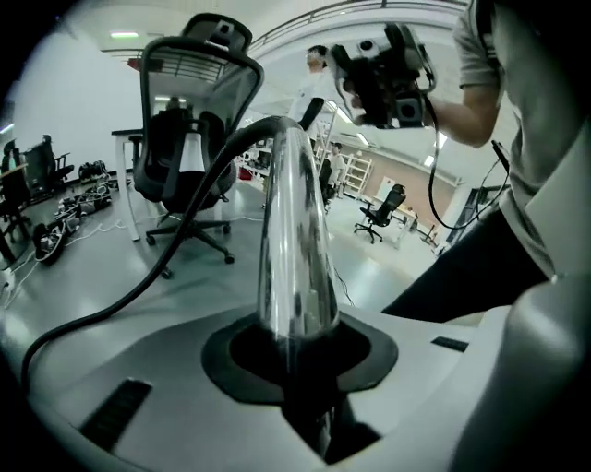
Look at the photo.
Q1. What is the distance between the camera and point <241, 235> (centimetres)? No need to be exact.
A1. 116

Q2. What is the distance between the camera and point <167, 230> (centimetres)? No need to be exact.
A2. 77

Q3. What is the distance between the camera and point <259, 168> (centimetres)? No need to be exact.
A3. 242

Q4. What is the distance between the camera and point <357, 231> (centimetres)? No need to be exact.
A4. 246

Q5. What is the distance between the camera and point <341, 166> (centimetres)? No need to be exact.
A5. 283

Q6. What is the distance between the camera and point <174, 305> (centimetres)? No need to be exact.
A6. 51

